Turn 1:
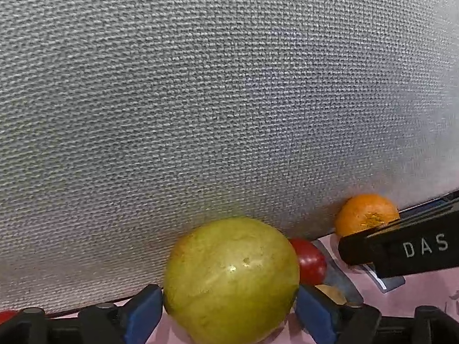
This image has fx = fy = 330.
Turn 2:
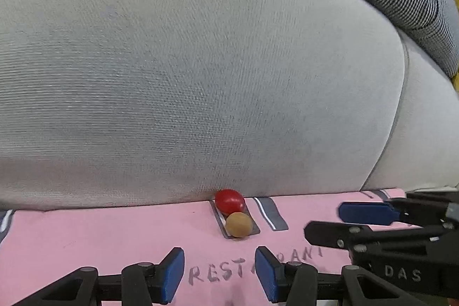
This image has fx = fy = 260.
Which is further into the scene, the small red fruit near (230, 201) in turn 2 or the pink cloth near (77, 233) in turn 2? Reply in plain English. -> My answer is the small red fruit.
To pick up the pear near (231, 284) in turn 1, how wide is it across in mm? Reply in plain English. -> Best guess: 66 mm.
